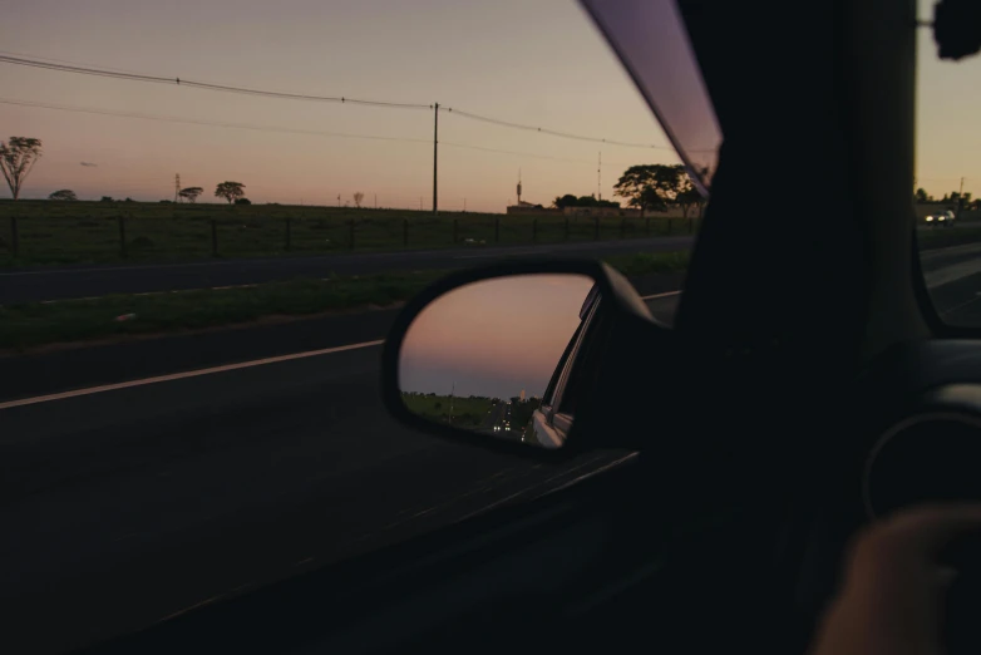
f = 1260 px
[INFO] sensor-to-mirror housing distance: 99 cm.
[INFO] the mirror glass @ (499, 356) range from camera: 109 cm.
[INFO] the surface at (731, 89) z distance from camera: 96 cm.
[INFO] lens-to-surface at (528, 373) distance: 108 cm.
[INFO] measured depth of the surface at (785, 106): 94 cm.
